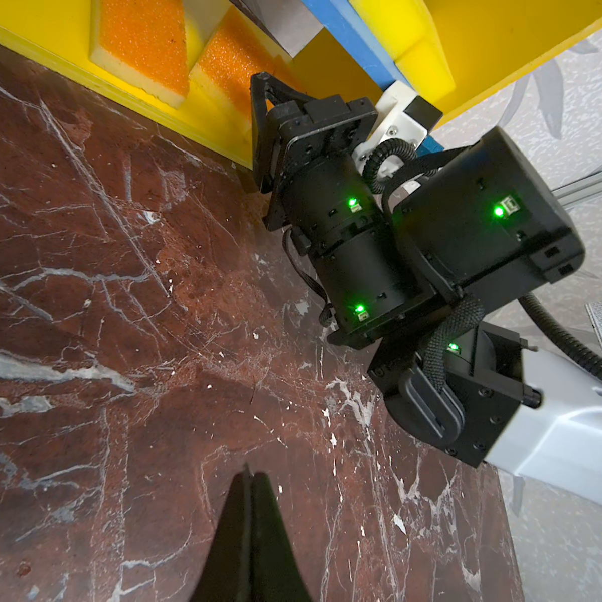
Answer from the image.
Along the approach direction, how far must the gripper still advance to reach the skewed orange-topped sponge near (137, 44) in cm? Number only.
=> 23.9
Which way should you move, and how far in each direction, so you point directly at the skewed orange-topped sponge near (137, 44) in cm? Number only. Positive means left and down.
=> +7.9, -13.3
